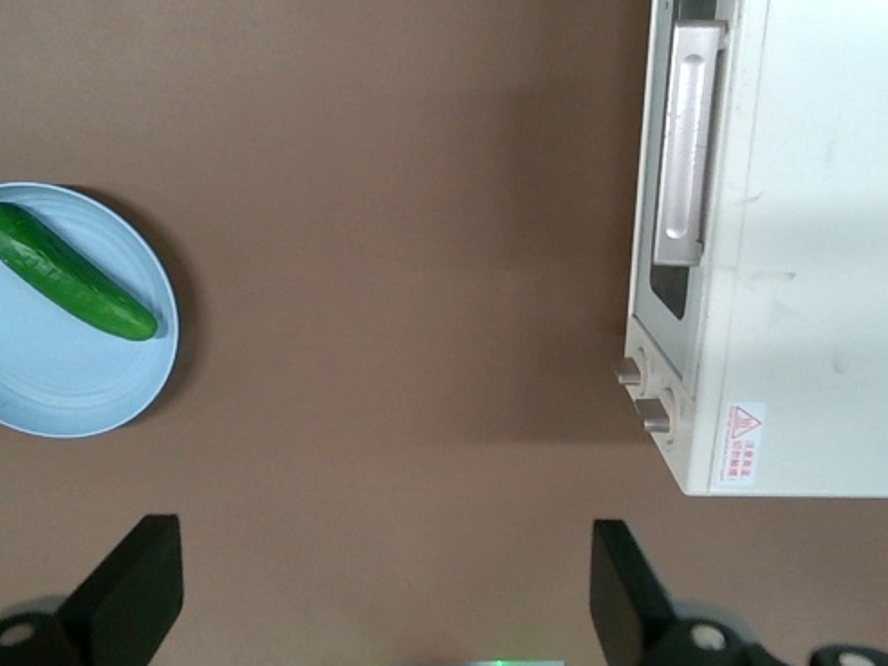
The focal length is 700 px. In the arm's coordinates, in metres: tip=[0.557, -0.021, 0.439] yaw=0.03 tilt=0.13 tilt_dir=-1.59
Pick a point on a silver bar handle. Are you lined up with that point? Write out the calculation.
Silver bar handle: at (697, 40)
Spot straight below the gripper: (436, 211)
Error right in the picture ≈ 0.144 m
Error up in the picture ≈ 0.118 m
Picture right, in the arm's axes = (cos(yaw), sin(yaw)) = (cos(0.03), sin(0.03)) = (1.000, 0.030)
Picture up, in the arm's axes = (-sin(yaw), cos(yaw)) = (-0.030, 1.000)
Move = error right × picture right + error up × picture up = 0.144 × (1.000, 0.030) + 0.118 × (-0.030, 1.000) = (0.140, 0.122) m
Goal = tip + move = (0.557, -0.021) + (0.140, 0.122) = (0.697, 0.101) m
Distance to move = √(0.140² + 0.122²) = 0.186 m
Lined up (within 0.02 m)? 0.186 ≥ 0.02, so no
